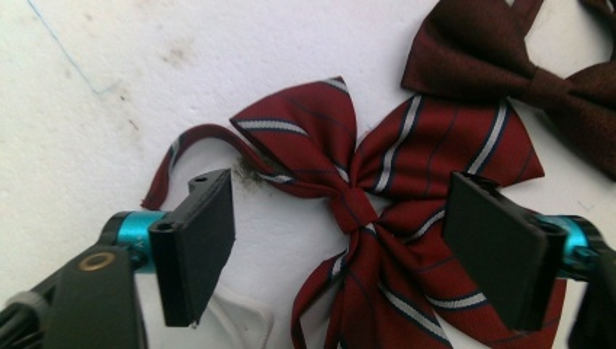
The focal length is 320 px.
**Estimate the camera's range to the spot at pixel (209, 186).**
90 mm

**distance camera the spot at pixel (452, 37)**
149 mm

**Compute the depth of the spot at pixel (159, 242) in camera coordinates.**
66 mm

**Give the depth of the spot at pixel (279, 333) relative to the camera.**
131 mm

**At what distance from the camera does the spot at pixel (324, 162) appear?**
132 mm

